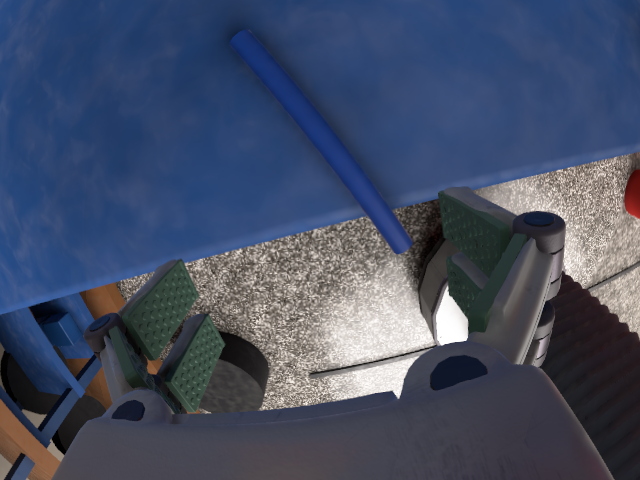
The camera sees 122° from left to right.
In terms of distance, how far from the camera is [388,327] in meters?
1.274

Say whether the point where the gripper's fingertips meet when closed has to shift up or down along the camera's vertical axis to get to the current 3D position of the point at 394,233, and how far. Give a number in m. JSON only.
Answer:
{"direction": "up", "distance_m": 0.021}

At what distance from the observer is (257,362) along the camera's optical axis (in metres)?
1.268

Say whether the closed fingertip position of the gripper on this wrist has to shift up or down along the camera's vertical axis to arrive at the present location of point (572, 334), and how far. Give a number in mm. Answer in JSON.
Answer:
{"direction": "down", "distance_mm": 194}

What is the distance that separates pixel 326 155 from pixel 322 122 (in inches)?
0.81

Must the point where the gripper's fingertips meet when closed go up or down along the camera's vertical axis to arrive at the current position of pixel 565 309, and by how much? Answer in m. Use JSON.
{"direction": "down", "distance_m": 0.155}

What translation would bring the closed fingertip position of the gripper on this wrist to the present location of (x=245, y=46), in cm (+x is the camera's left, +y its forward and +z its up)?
(4.5, 2.5, 13.4)

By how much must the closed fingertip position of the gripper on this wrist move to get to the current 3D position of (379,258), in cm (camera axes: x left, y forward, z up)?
(-23.2, 102.3, -5.5)

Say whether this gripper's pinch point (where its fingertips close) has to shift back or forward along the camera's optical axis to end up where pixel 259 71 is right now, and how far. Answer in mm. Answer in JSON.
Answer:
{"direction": "forward", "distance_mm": 32}

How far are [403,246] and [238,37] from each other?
0.569ft

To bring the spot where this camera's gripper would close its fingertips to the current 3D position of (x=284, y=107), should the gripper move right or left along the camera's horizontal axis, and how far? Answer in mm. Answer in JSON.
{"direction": "left", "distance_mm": 21}

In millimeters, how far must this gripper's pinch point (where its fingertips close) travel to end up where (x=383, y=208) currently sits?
83

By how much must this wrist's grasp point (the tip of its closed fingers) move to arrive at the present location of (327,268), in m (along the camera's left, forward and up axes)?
(-0.030, 1.043, -0.095)

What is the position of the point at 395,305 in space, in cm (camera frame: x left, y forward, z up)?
(-32.1, 123.0, -27.8)

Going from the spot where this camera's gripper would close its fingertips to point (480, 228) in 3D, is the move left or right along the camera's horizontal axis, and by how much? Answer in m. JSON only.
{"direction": "right", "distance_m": 0.049}

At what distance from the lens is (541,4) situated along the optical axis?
13.8 cm

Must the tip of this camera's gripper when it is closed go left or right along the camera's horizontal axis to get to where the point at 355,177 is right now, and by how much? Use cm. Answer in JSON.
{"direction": "right", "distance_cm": 2.3}

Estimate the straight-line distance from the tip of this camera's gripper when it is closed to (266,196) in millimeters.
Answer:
96

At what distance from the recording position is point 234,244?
219mm
